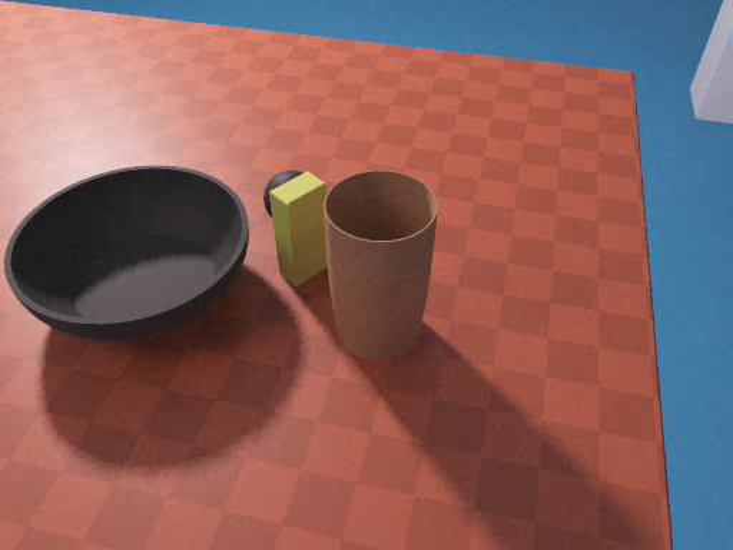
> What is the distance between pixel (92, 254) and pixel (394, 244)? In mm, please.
Roughly 251 millimeters
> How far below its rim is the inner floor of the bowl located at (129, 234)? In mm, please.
Roughly 43 millimeters
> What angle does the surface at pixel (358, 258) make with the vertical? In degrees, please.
Roughly 0°
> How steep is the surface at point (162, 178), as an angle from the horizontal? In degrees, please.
Roughly 81°
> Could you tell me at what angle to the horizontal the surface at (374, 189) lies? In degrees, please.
Roughly 90°
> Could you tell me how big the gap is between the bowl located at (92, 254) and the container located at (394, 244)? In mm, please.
Roughly 59 millimeters
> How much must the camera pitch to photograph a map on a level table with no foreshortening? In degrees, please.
Roughly 45°
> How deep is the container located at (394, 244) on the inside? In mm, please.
Roughly 102 millimeters
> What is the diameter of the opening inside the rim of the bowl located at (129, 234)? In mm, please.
Roughly 146 millimeters
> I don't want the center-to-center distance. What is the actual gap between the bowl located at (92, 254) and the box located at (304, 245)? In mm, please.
Roughly 16 millimeters
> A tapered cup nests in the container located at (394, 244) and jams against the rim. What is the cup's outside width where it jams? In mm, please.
Roughly 61 millimeters
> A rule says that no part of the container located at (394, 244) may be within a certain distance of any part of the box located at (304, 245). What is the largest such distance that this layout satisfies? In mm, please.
Roughly 35 millimeters
